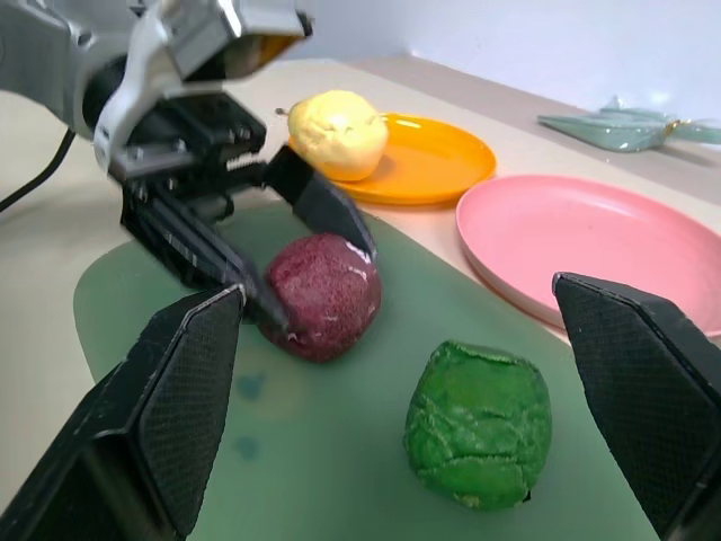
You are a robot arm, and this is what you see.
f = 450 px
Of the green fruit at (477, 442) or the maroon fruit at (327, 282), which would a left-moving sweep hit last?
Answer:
The maroon fruit.
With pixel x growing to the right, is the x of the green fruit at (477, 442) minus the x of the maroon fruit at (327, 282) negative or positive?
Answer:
Positive.
